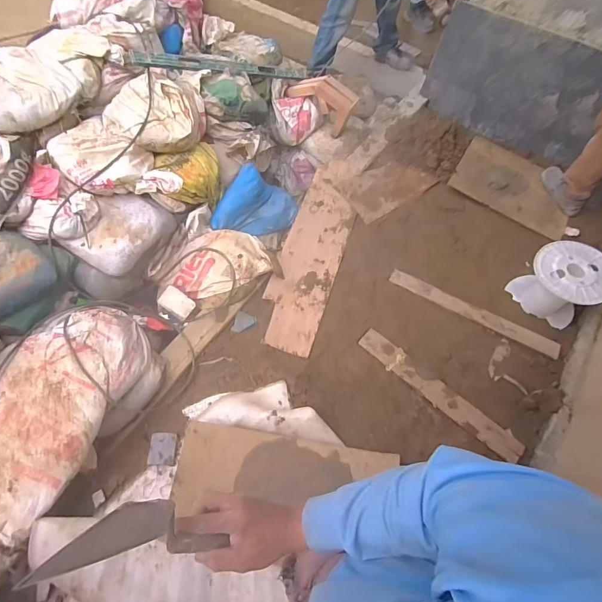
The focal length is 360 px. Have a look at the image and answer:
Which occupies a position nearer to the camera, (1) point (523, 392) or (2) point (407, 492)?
(2) point (407, 492)

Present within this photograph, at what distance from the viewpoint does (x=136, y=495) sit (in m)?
1.285

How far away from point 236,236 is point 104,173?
62.9 centimetres

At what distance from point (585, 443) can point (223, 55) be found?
2439 millimetres

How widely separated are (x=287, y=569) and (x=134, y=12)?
218.7cm

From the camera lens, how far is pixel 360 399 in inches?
60.39

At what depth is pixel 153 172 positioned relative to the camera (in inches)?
60.70

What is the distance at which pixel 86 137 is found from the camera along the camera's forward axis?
1.464 metres

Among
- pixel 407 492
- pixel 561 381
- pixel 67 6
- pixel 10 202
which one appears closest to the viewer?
pixel 407 492

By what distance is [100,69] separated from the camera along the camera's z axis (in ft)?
5.294

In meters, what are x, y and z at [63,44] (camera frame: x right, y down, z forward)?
(-1.073, -1.157, 1.557)

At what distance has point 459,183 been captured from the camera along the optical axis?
7.039 feet

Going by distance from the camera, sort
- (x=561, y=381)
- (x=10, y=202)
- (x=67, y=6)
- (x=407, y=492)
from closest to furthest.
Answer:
(x=407, y=492)
(x=10, y=202)
(x=561, y=381)
(x=67, y=6)

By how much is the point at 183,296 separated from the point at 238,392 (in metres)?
0.502

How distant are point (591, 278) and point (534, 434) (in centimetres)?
69.0

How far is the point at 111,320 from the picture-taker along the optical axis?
1408 millimetres

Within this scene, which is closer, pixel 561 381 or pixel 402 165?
pixel 561 381

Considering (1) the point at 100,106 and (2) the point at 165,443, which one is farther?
(1) the point at 100,106

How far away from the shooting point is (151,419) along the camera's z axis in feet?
4.575

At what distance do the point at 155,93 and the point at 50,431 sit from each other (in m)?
1.480

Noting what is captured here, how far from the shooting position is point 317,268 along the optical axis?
182.1 cm

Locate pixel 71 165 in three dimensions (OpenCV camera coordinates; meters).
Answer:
(-0.950, -0.556, 1.423)

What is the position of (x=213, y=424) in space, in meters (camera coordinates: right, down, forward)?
(-0.344, 0.484, 1.375)
